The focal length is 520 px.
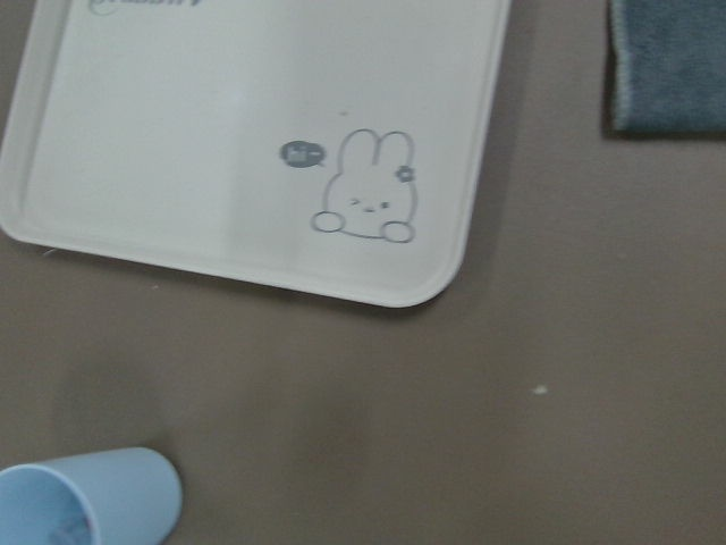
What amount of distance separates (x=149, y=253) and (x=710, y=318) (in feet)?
1.023

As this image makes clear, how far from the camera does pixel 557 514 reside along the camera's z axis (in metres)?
0.265

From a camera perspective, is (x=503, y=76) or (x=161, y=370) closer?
(x=503, y=76)

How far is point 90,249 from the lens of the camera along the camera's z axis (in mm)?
325

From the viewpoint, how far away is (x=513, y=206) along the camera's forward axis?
0.930 feet

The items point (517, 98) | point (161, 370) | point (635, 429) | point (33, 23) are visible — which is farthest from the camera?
point (33, 23)

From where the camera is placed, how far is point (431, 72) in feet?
0.983

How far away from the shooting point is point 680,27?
26.6cm

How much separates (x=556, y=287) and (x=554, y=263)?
13mm

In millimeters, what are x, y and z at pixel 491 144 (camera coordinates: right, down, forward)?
(70, -69, 289)

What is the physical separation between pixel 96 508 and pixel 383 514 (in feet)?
0.463

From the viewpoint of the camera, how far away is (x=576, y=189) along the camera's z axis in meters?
0.278

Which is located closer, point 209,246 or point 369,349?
point 369,349

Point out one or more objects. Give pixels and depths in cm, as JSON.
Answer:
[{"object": "cup", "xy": [98, 500], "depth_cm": 23.6}]

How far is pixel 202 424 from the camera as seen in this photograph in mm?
309

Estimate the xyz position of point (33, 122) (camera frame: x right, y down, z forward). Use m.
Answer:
(-0.222, -0.100, 0.351)

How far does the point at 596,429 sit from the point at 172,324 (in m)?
0.244

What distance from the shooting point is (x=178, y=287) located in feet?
1.051
